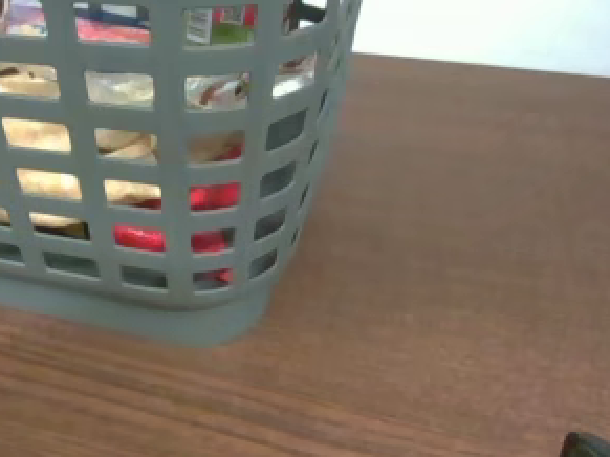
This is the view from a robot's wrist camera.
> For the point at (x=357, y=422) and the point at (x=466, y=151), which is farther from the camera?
the point at (x=466, y=151)
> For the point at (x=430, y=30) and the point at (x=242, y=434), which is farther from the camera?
the point at (x=430, y=30)
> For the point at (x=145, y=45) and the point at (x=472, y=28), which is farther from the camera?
the point at (x=472, y=28)
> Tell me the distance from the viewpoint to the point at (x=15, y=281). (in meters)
0.314 meters
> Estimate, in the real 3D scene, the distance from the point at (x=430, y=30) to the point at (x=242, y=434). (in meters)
0.422 meters
